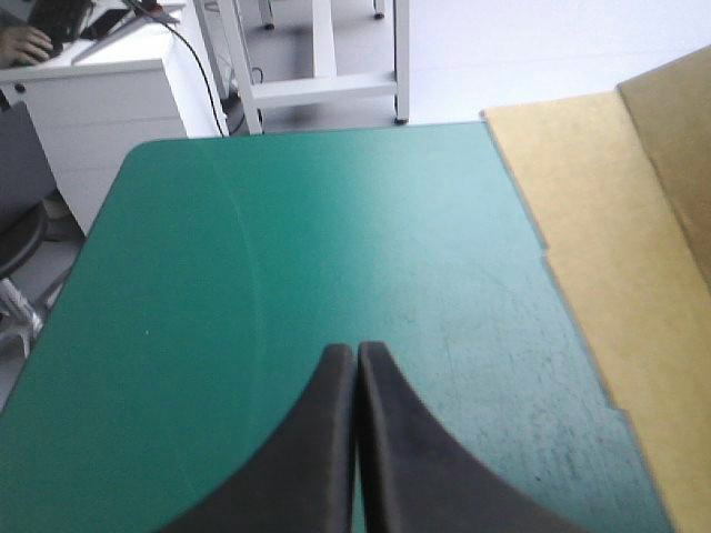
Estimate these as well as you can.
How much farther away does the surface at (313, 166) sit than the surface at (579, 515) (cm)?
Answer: 27.2
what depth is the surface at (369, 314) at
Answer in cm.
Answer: 46.9
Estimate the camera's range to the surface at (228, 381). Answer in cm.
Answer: 42.9
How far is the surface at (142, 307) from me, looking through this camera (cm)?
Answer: 48.6
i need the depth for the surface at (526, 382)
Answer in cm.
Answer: 41.8
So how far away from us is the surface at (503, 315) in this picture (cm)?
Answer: 46.3
